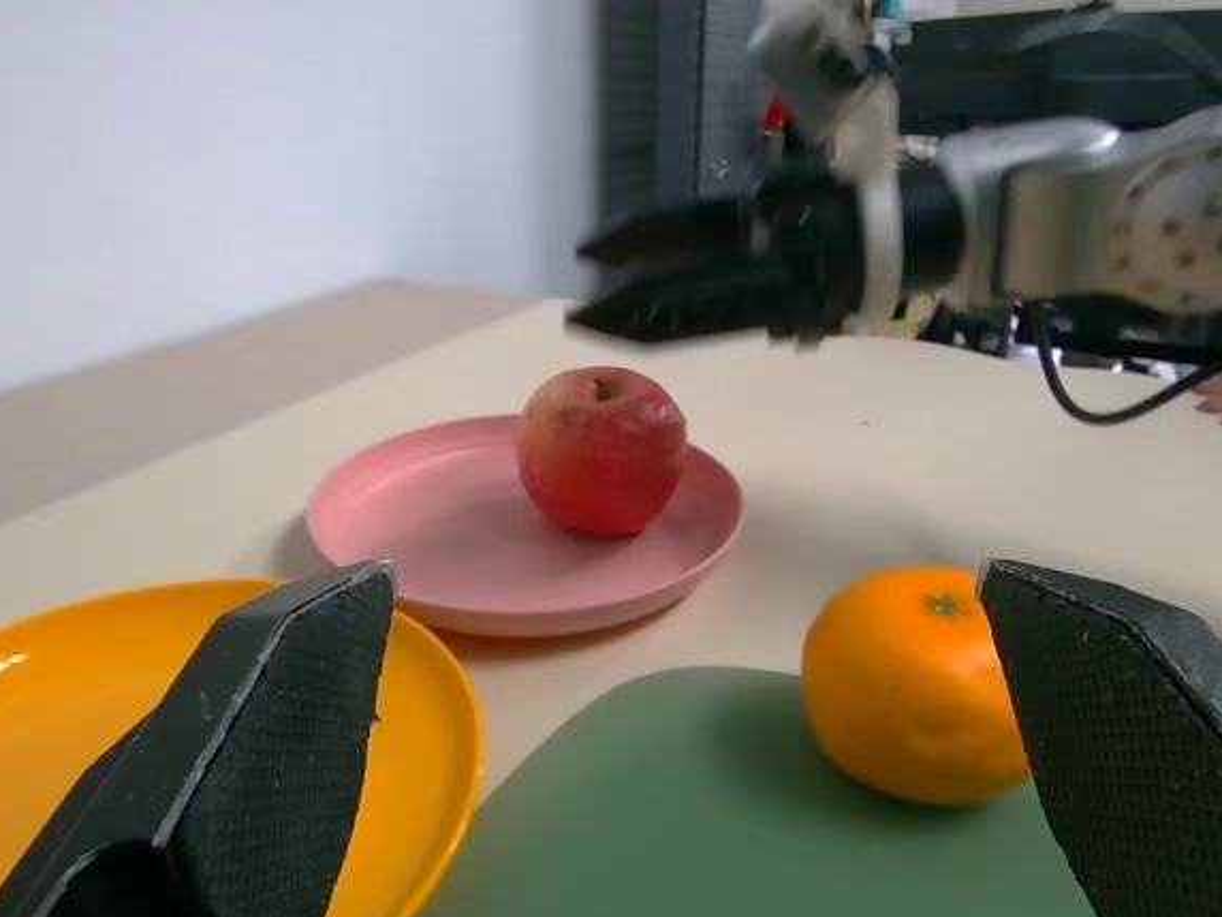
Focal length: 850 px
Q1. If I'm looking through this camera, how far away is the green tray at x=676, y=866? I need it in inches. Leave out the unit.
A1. 8.9

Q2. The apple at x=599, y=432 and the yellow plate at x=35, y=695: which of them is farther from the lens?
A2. apple

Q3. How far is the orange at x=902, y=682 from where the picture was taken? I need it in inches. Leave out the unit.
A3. 8.9

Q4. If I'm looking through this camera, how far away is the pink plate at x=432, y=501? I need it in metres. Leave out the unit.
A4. 0.405

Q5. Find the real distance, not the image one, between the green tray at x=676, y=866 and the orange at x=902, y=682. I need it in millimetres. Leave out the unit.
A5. 78

